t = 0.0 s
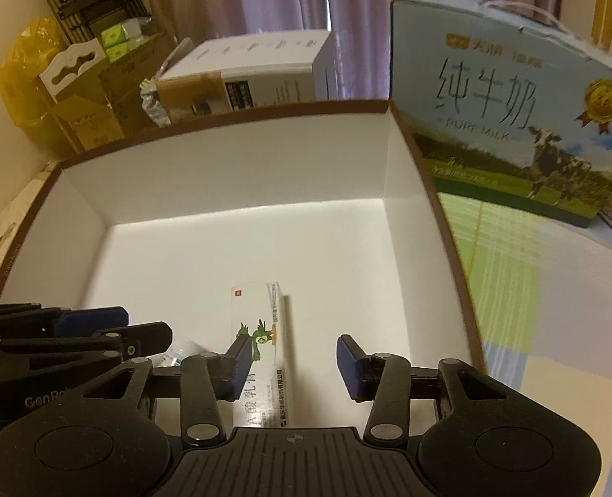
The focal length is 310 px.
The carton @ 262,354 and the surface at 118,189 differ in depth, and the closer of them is the carton @ 262,354.
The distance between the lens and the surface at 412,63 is 8.5 inches.
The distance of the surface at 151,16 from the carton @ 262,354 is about 70.5 inches.
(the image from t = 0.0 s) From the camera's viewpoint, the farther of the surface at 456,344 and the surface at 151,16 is the surface at 151,16.
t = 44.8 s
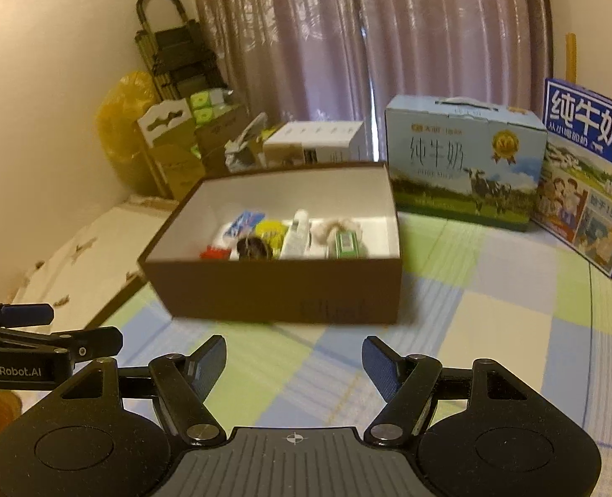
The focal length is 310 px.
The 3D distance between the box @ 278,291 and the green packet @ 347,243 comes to 5.0 inches.
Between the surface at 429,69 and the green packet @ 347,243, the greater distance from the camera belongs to the surface at 429,69.
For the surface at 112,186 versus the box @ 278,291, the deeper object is the surface at 112,186.
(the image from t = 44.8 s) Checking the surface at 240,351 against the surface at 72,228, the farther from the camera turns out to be the surface at 72,228.
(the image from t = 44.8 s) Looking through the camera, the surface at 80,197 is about 53.8 inches away.
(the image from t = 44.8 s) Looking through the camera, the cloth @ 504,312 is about 14.4 inches away.
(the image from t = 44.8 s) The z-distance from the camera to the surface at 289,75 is 60.7 inches.
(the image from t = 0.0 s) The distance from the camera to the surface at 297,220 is 12.3 inches.
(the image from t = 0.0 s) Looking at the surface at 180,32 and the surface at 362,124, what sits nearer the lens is the surface at 362,124.
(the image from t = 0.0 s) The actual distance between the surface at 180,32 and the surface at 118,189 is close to 56.9 inches.
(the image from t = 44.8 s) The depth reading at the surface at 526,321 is 13.5 inches.
